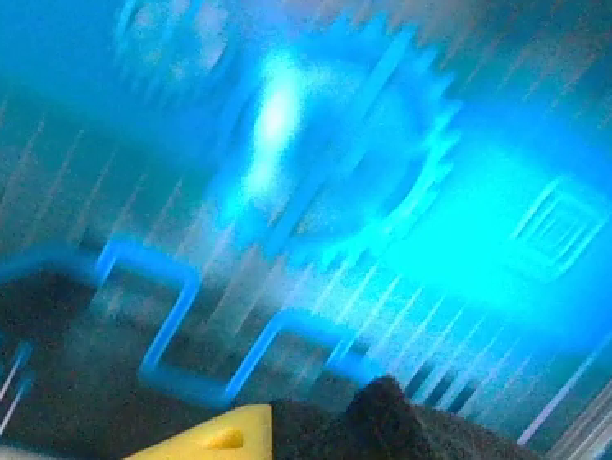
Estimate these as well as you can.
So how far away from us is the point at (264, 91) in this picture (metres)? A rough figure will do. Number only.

0.64

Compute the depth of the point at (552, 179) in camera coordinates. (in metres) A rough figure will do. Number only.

0.79

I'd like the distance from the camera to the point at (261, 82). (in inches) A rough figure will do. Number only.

25

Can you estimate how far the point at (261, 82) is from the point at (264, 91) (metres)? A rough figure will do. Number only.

0.01

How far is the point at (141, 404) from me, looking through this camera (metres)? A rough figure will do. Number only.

0.77

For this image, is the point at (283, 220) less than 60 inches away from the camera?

yes

